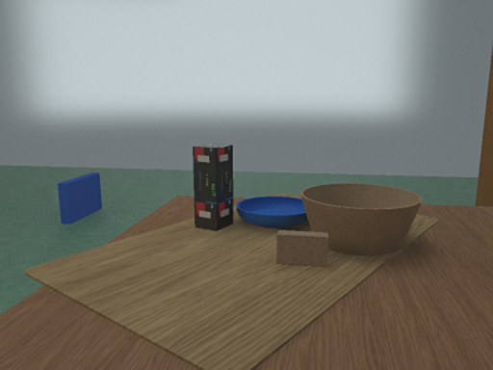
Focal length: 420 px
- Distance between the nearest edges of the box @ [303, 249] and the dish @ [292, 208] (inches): 4
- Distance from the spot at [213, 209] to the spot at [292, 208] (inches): 7
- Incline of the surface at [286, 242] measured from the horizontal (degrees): 90
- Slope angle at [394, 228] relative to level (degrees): 71
